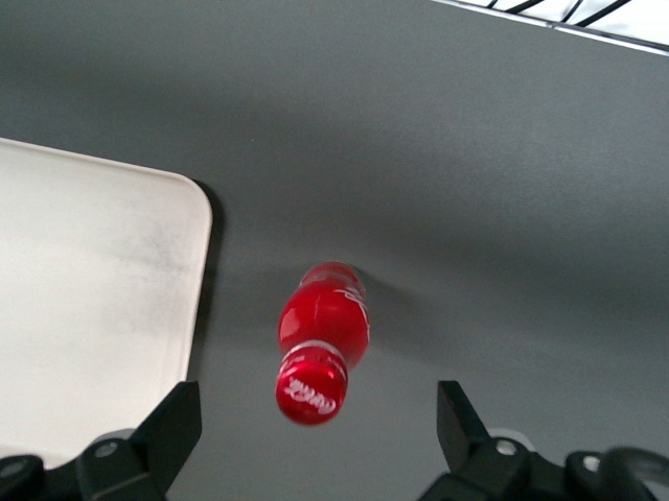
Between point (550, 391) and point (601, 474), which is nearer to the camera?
point (601, 474)

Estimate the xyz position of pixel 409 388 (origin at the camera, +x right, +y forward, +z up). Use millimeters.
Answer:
(59, 342, -118)

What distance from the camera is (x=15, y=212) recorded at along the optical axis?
1.073 feet

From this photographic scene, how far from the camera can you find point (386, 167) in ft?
1.061

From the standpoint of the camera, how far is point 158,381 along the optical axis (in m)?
0.341

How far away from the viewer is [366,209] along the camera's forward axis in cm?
32.7

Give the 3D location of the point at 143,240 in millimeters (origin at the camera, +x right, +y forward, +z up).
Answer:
(-161, 329, 8)

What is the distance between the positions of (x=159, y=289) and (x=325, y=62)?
229 mm

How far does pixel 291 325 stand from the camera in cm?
20.5

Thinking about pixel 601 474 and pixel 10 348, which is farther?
pixel 10 348

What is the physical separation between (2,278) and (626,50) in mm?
539

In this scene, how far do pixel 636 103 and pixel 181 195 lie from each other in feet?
1.220

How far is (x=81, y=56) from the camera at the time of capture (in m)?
0.315

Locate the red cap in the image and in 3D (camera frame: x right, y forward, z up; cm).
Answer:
[312,389], at (-1.0, 14.9, -5.2)

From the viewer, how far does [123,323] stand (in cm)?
33.6

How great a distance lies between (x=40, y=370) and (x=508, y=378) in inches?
15.74

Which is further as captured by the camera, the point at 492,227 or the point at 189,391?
the point at 492,227

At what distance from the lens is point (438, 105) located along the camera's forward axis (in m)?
0.319
